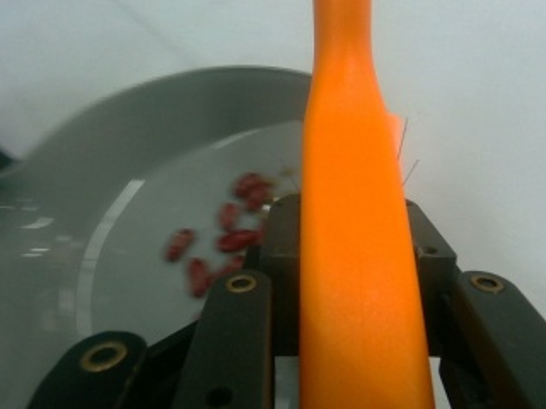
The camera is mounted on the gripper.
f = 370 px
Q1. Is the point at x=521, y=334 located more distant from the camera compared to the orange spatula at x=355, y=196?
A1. no

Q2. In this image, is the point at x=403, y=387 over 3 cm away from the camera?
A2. yes

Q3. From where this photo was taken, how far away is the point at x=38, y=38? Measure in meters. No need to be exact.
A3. 0.28 m

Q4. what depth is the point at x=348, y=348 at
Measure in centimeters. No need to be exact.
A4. 6 cm

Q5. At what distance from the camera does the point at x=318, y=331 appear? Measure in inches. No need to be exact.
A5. 3 in

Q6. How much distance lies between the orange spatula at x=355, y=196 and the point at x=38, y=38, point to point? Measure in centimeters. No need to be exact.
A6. 29 cm

